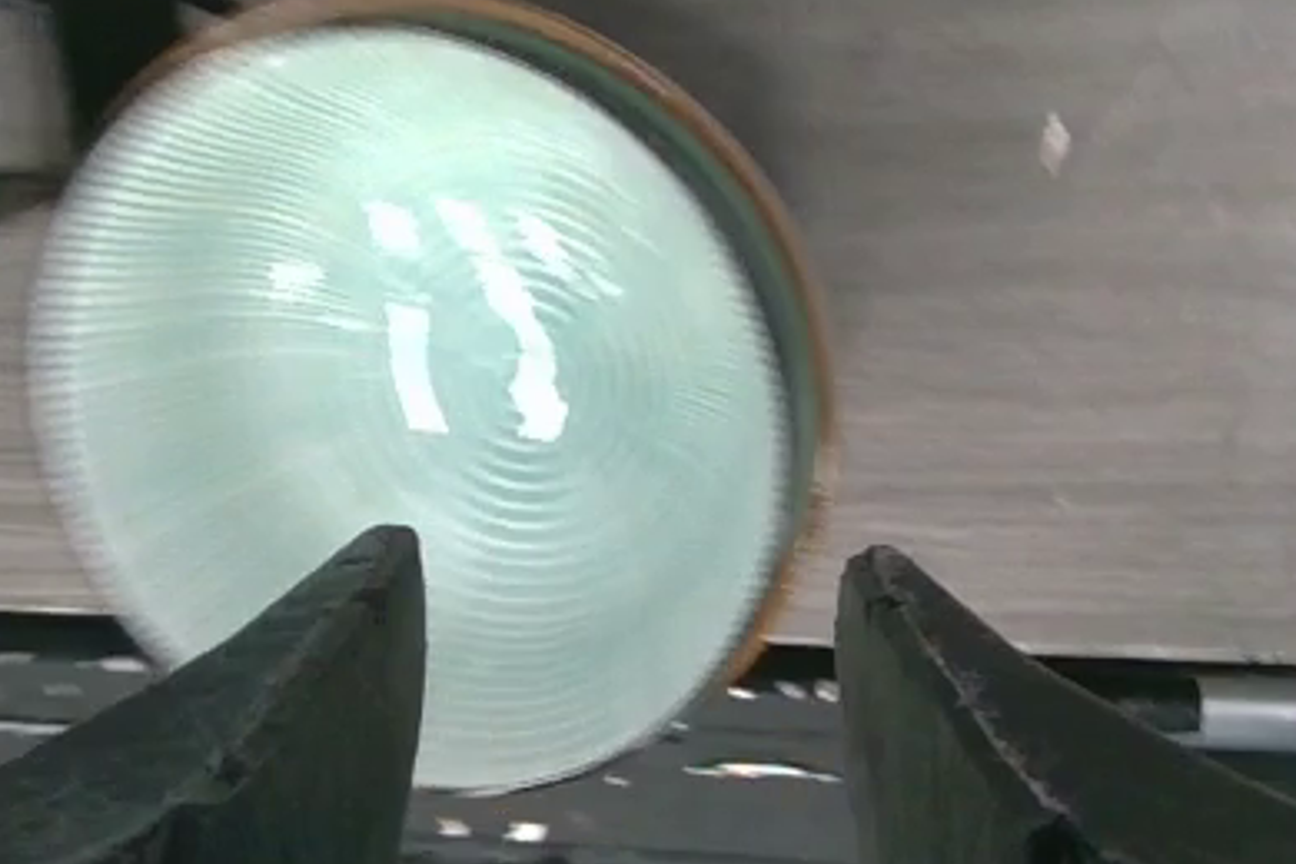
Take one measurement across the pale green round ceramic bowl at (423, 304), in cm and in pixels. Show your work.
True span ≈ 11.8 cm
Edges: (63, 199), (798, 548)
Apparent span = √((798 − 63)² + (548 − 199)²) = 814 px
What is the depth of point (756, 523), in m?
0.193
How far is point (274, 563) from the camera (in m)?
0.240
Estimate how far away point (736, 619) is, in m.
0.192
